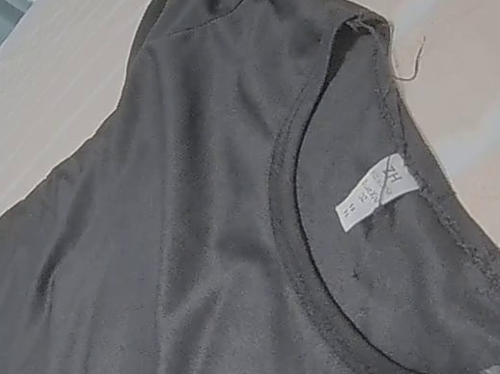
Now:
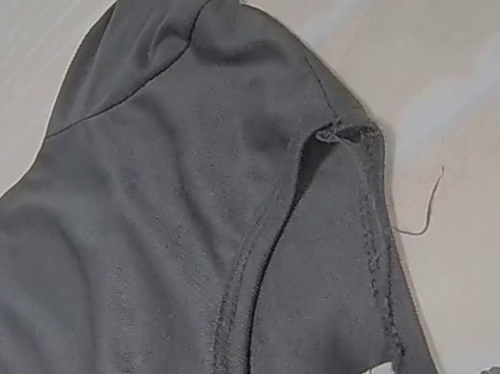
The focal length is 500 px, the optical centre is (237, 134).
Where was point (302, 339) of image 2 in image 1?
[335, 166]
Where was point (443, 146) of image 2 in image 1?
[424, 25]
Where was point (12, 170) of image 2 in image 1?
[70, 137]
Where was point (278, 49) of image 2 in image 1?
out of view
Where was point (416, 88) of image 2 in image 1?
out of view
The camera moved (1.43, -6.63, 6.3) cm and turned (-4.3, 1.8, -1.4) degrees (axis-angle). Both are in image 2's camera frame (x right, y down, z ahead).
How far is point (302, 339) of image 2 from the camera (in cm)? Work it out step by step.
Match in image 1: (335, 166)
Lens distortion: too large to triangulate
Estimated depth ≈ 14.7 cm
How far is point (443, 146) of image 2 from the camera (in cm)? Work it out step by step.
Match in image 1: (424, 25)
Lens distortion: too large to triangulate
Estimated depth ≈ 14.9 cm
